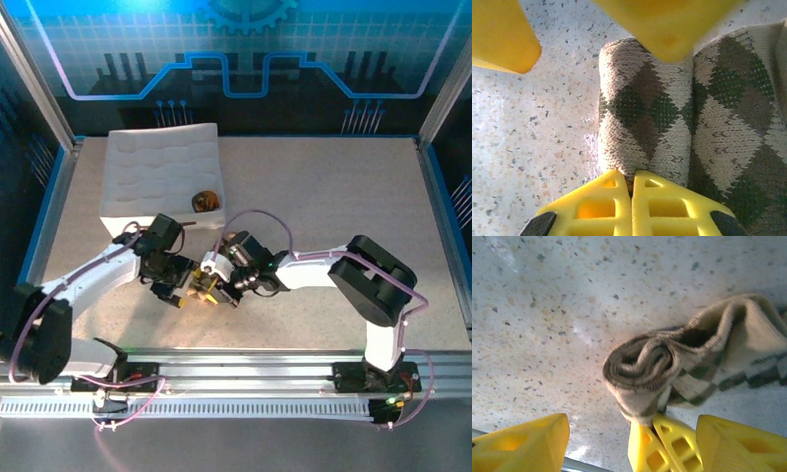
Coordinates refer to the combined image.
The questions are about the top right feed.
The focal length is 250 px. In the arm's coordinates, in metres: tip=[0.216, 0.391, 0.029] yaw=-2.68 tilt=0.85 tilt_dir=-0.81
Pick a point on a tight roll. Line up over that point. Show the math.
Tight roll: at (644, 110)
Going straight down, the gripper lands at: (647, 184)
Gap right in the picture ≈ 0.008 m
Gap up in the picture ≈ 0.026 m
Picture right, in the arm's axes = (cos(yaw), sin(yaw)) = (cos(-2.68), sin(-2.68)) = (-0.895, -0.445)
Picture up, in the arm's axes = (-sin(yaw), cos(yaw)) = (0.445, -0.895)
Move = gap right × picture right + gap up × picture up = 0.008 × (-0.895, -0.445) + 0.026 × (0.445, -0.895) = (0.004, -0.027) m
Target = tip + move = (0.216, 0.391) + (0.004, -0.027) = (0.220, 0.364) m
Length of the move = √(0.004² + (-0.027)²) = 0.027 m
Lined up already (within 0.02 m)? 0.027 ≥ 0.02, so no
